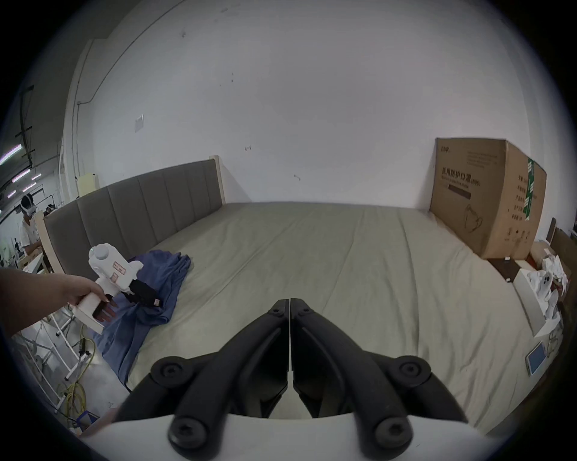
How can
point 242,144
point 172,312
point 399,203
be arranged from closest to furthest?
point 172,312, point 399,203, point 242,144

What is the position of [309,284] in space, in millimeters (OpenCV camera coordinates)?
(54, 139, 421)

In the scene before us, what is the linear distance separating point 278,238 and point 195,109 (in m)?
1.272

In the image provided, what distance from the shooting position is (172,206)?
30.70 inches

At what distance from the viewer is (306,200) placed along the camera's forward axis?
44.42 inches

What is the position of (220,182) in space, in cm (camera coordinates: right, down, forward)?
(-51.5, -37.1, 120.0)

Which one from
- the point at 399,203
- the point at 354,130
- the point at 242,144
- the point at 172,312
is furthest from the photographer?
the point at 242,144

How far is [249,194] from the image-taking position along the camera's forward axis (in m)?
1.207

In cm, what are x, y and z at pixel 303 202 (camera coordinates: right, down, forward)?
(10.0, -18.6, 110.2)

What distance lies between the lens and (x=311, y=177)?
1050 mm

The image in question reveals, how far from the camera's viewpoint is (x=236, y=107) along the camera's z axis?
0.947 meters

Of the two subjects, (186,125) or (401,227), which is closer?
(401,227)

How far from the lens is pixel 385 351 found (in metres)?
0.230

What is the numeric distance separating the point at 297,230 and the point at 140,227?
2.399 ft

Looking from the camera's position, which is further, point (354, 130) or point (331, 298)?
point (354, 130)

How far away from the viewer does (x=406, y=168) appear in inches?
33.71

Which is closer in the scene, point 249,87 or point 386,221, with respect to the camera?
point 386,221

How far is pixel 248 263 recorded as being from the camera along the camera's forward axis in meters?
0.519

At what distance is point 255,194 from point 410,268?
105.3 cm

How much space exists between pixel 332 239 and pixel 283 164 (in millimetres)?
663

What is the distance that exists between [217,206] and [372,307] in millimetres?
1153

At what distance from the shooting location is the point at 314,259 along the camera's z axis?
0.520 m

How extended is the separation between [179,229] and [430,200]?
1581 millimetres
